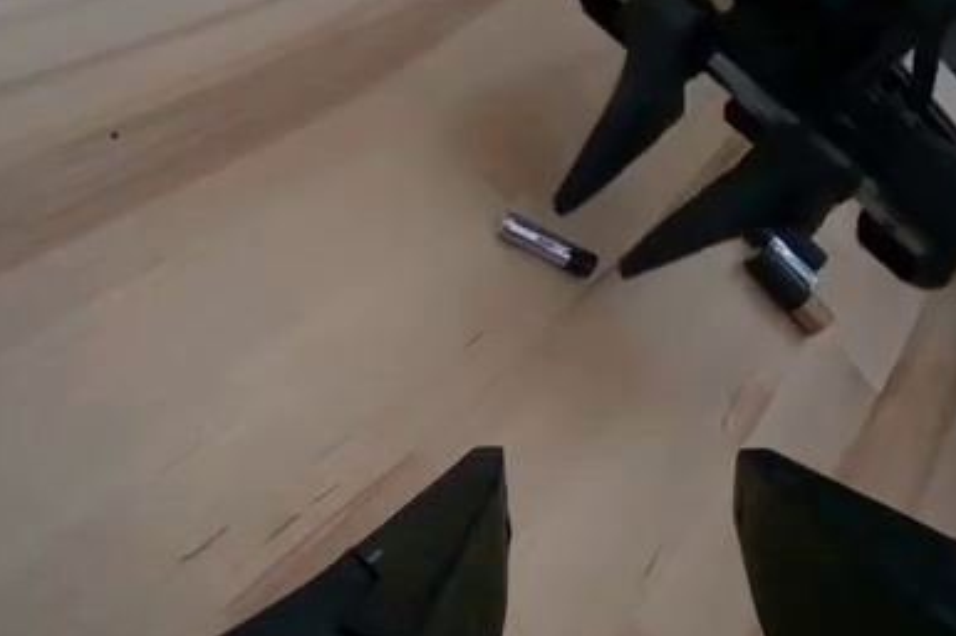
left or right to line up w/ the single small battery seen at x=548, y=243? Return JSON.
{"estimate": "left"}
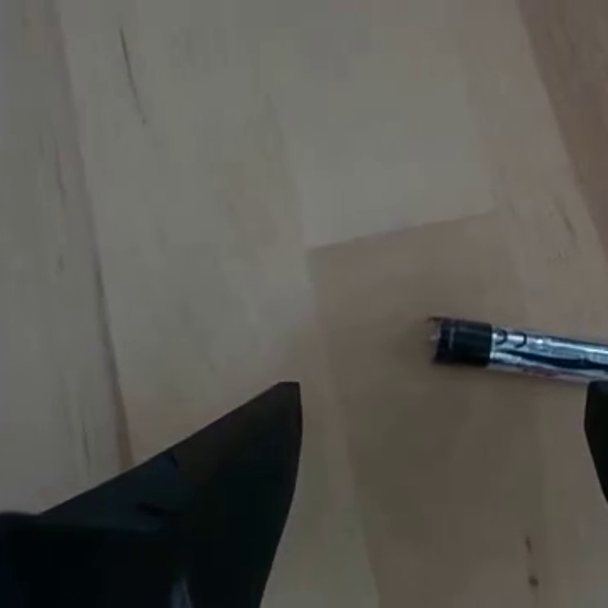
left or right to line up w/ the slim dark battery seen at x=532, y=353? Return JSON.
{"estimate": "right"}
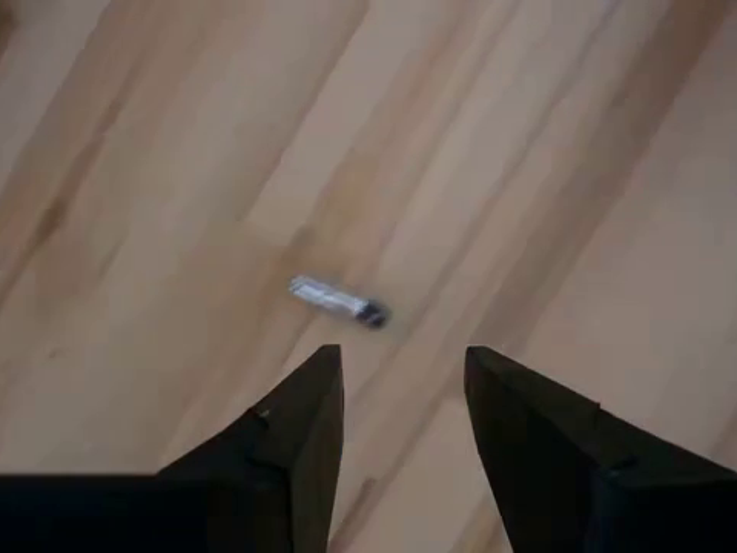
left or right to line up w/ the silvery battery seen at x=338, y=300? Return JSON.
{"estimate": "left"}
